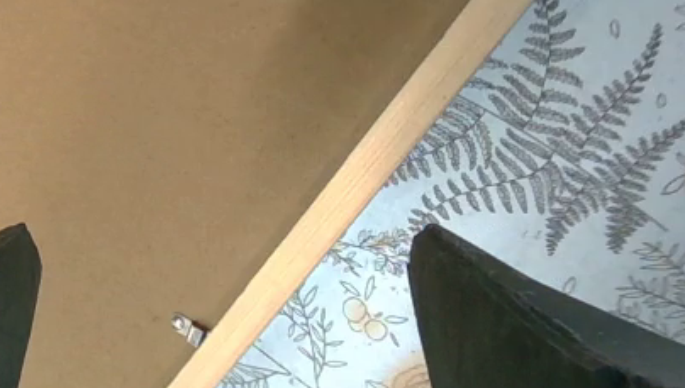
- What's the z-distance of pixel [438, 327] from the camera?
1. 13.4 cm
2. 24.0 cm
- 1
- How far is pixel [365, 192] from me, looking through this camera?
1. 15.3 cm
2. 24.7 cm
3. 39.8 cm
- 2
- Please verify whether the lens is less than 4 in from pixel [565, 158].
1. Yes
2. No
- 2
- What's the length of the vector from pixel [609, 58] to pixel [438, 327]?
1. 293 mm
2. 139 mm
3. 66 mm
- 2
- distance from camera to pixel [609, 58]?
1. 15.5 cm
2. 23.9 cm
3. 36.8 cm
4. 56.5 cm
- 2
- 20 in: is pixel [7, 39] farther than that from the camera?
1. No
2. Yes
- 1
